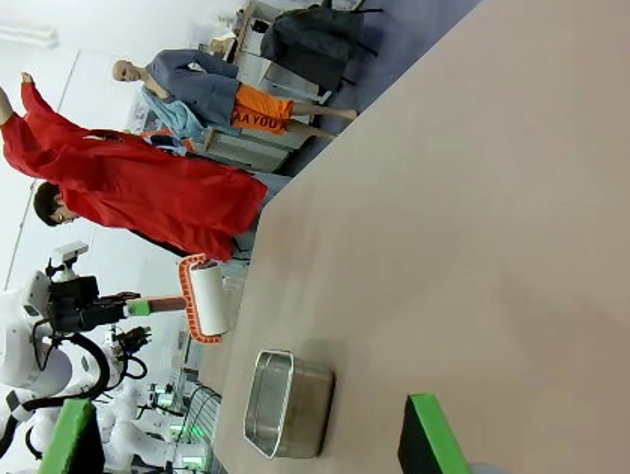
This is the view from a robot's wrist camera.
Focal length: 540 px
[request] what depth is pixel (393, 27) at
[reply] 303.1 cm from the camera.
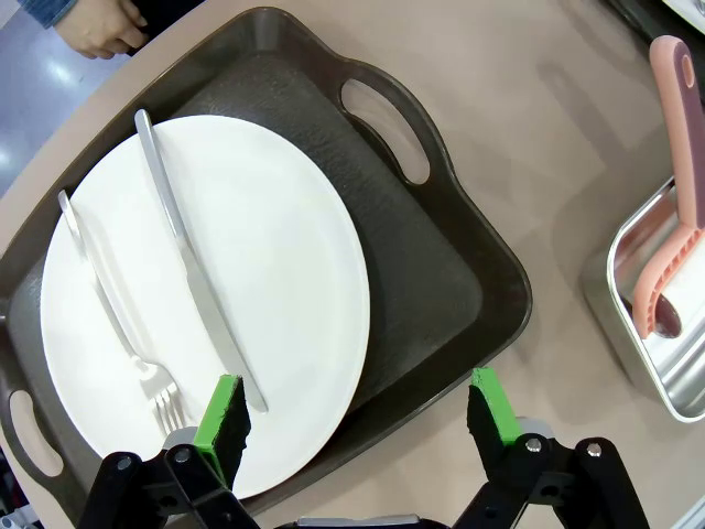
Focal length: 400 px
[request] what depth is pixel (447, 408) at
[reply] 22.8 cm from the camera.
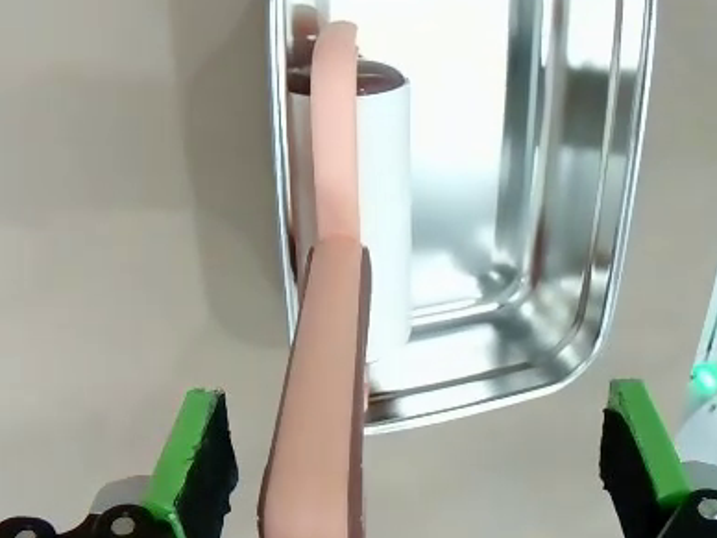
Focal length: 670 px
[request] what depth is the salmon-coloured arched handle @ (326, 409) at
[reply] 13.6 cm from the camera.
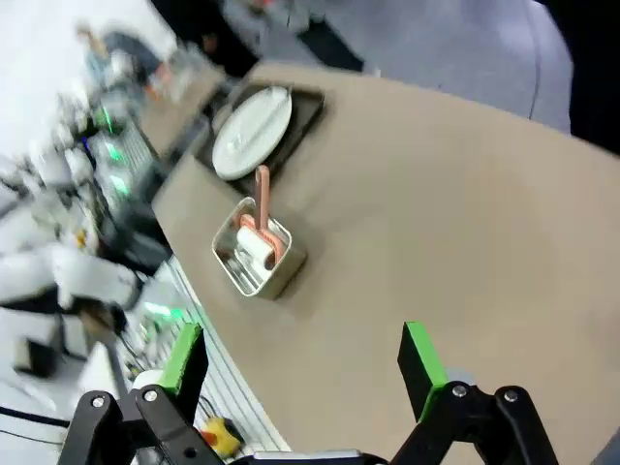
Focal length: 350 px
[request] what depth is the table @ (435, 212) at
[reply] 46.8 cm from the camera.
